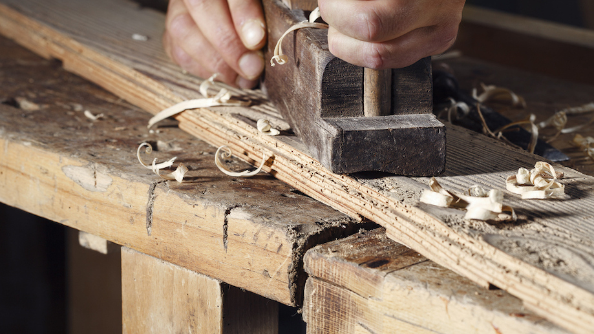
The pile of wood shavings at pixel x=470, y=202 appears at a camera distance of 58 cm.
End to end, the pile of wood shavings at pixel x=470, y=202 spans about 5 cm.
